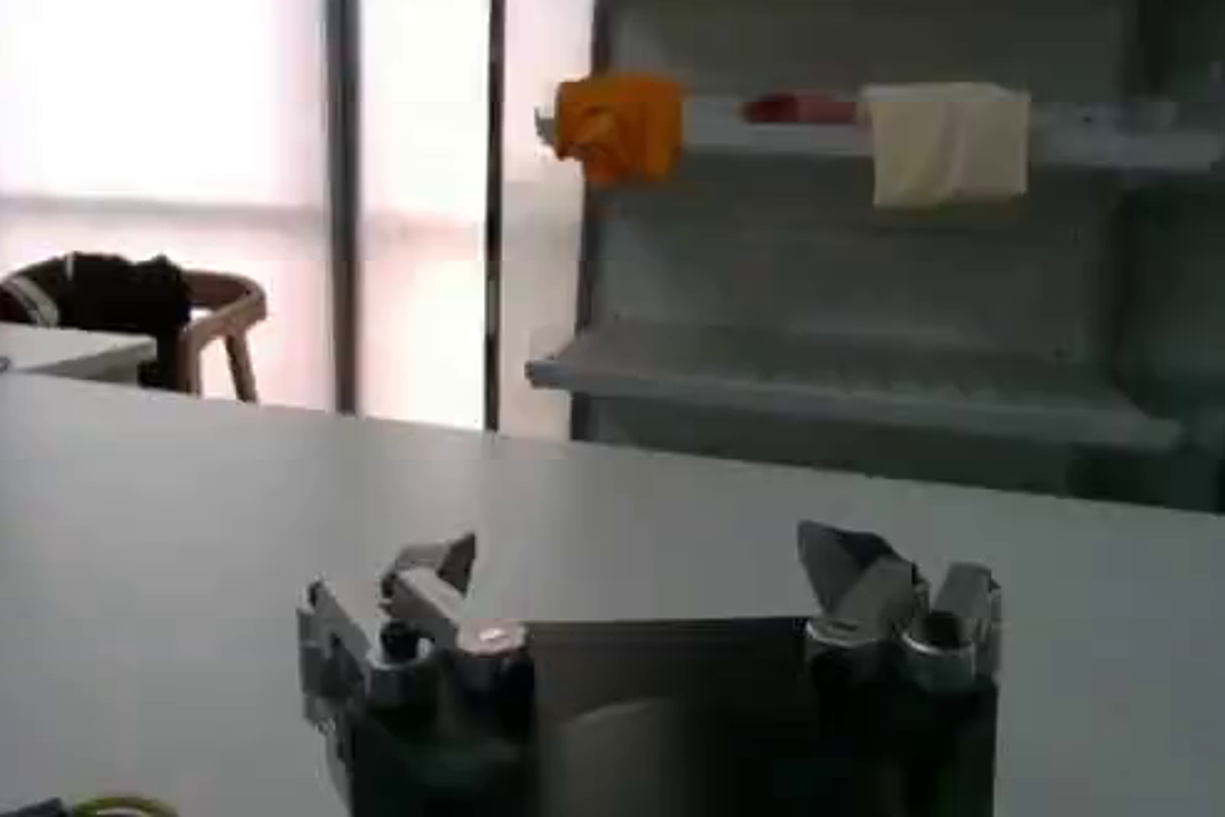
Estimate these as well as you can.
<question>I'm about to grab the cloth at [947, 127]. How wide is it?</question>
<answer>The cloth at [947, 127]: about 19.2 centimetres.</answer>
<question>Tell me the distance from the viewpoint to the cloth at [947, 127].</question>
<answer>Roughly 106.6 centimetres from the viewpoint.</answer>
